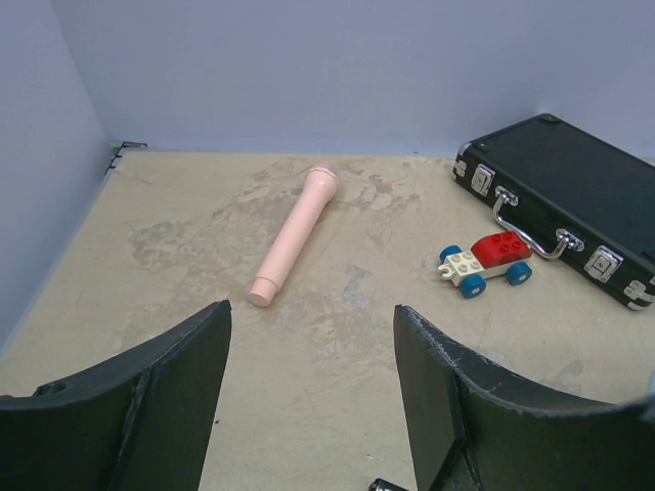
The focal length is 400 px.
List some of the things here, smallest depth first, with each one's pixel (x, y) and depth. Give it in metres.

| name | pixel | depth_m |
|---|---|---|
| toy block car | [505, 253] | 0.442 |
| black briefcase | [575, 197] | 0.488 |
| pink flashlight | [321, 181] | 0.524 |

